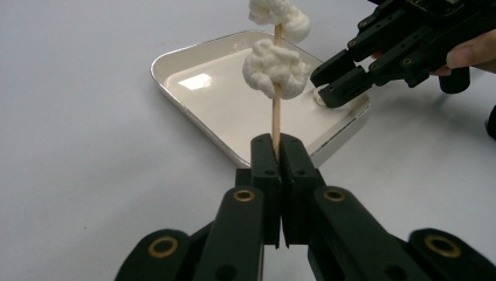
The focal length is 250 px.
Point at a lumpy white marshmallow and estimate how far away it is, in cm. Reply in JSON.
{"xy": [274, 66], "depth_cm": 11.1}
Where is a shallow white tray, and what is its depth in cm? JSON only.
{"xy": [197, 74], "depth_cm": 23.2}
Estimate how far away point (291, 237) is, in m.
0.077
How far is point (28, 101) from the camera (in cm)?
18.1
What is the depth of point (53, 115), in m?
0.176
